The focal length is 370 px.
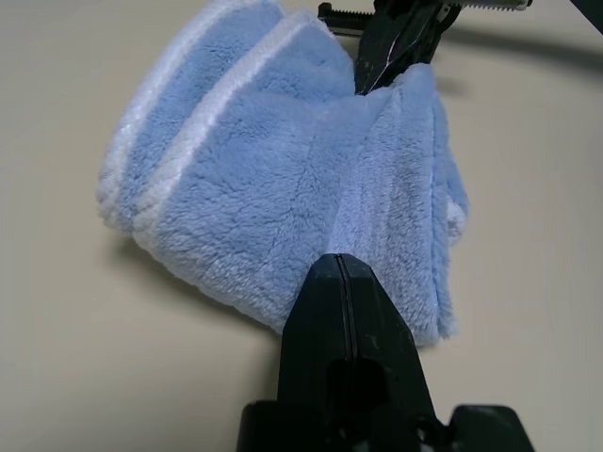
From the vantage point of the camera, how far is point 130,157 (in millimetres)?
96

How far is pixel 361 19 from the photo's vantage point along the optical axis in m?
0.26

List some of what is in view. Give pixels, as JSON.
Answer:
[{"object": "towel", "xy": [284, 188]}]
